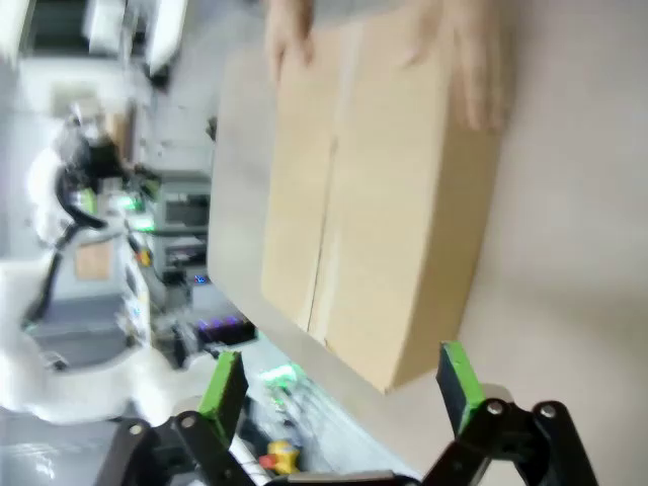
(1) Say which is nearer to the lens: point (63, 333) or point (86, 404). Format: JSON
Solution: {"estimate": "point (86, 404)"}
(2) How far away from the viewer does the box seen at (375, 193) sit? Use inches. Format: JSON
Solution: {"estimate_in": 12.9}
(3) Is point (443, 339) less than 30 inches away from where the picture was taken? Format: JSON
Solution: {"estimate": true}
(4) Is point (615, 76) or point (103, 327) the nearer one? Format: JSON
Solution: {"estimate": "point (615, 76)"}
(5) I need the actual distance from point (615, 76) to the box seen at (375, 193), not the on-screen one. Use inches. Format: JSON
Solution: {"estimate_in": 9.9}
(6) Depth to point (19, 158), please. Use inches. Format: JSON
Solution: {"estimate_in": 148.8}
